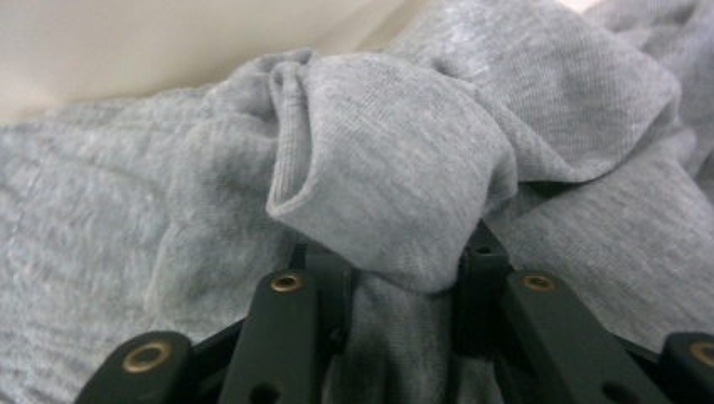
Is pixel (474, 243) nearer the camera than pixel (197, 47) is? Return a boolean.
true
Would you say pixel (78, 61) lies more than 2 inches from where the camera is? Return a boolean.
true
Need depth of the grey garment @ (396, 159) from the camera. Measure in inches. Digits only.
3.1
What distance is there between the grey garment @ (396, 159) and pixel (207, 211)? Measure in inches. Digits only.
1.9
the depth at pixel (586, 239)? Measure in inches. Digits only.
3.7
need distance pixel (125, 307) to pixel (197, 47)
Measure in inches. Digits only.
3.6
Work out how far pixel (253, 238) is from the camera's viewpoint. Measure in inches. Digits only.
3.7
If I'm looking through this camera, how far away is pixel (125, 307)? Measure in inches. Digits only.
3.7
